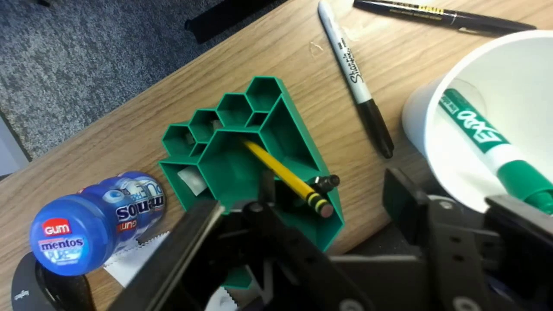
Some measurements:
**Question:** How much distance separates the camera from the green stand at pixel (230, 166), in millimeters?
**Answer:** 274 millimeters

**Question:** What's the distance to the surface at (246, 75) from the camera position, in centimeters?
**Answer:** 27.1 centimeters

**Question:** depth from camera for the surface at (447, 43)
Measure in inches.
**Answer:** 9.6 inches

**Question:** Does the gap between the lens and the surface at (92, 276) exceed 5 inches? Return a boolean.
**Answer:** true

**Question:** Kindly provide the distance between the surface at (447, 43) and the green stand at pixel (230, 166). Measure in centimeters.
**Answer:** 19.8 centimeters

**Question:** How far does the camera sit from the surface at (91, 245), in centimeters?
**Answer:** 20.6 centimeters

